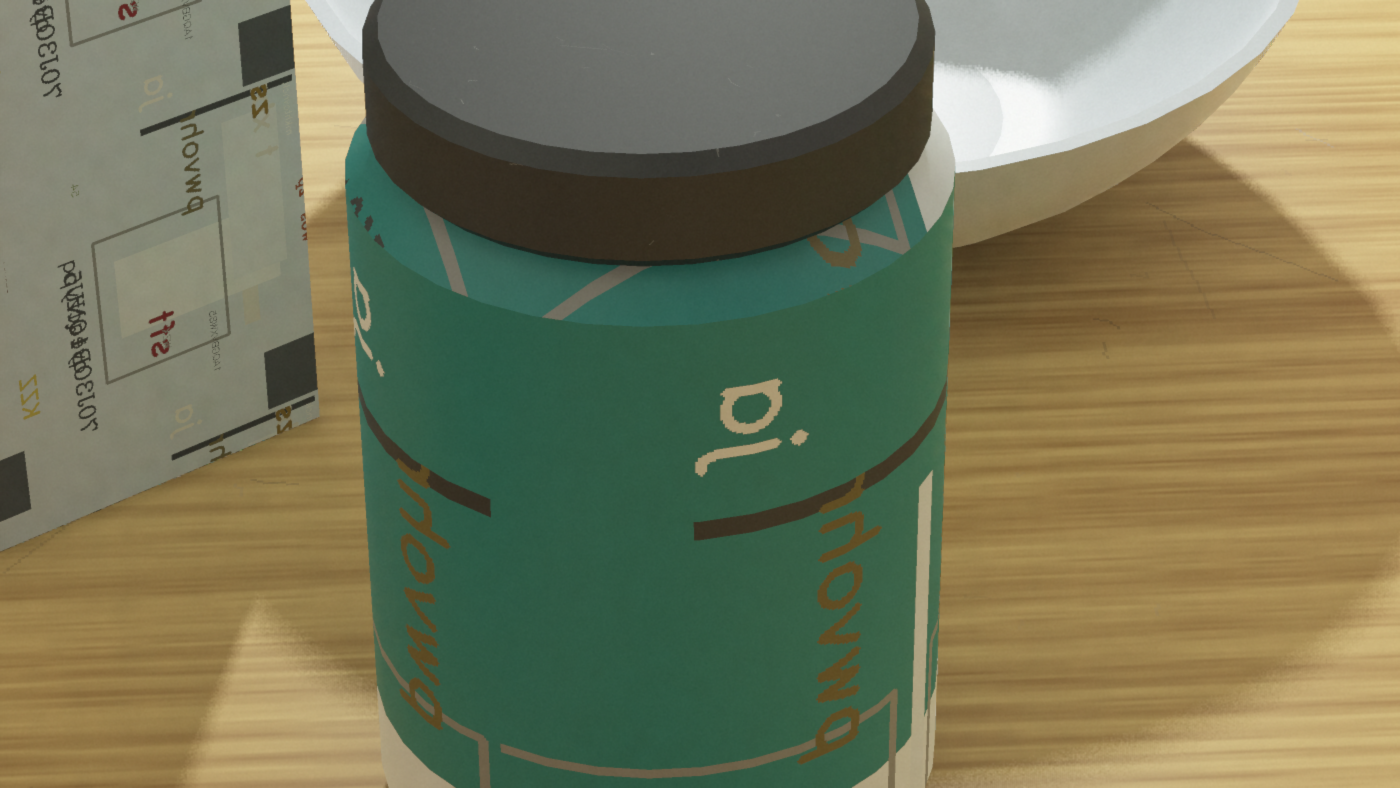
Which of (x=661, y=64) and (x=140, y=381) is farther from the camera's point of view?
(x=140, y=381)

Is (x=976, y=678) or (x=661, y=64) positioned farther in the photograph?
(x=976, y=678)

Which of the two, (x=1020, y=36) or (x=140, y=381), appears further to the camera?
(x=1020, y=36)

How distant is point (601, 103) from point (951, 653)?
13.3cm

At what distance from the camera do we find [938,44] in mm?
701

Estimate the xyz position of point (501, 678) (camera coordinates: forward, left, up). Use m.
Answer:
(0.492, 0.024, -0.035)

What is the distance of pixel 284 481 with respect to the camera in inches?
23.56

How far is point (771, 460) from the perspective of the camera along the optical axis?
0.47m

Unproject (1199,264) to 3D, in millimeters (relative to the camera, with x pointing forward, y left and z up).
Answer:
(648, -81, 21)

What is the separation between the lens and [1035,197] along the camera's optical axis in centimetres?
60.8

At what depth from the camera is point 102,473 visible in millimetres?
589

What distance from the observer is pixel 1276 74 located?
699mm

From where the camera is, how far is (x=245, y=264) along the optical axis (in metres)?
0.59

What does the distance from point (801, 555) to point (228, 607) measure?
0.400 ft

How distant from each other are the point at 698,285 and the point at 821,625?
5.3cm

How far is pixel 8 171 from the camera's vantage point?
0.55 metres

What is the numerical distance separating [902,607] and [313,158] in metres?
0.21
